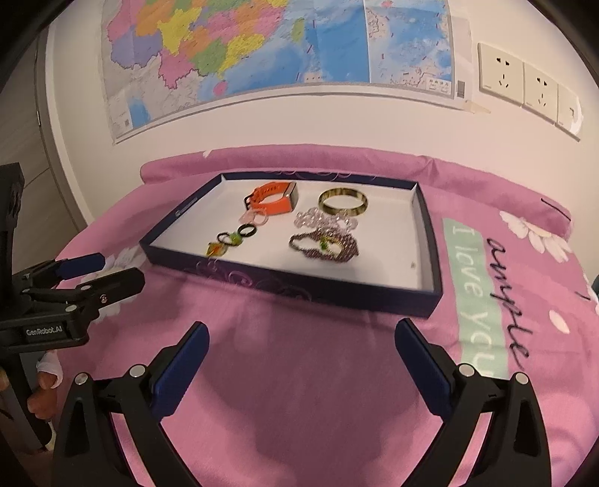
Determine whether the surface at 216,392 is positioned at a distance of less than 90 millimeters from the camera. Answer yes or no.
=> No
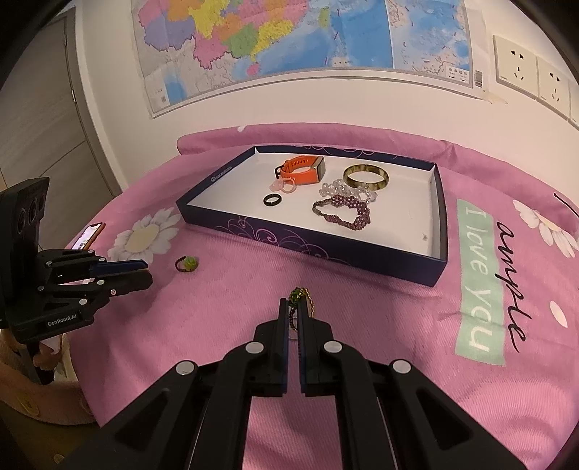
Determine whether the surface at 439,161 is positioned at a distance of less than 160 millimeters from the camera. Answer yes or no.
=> No
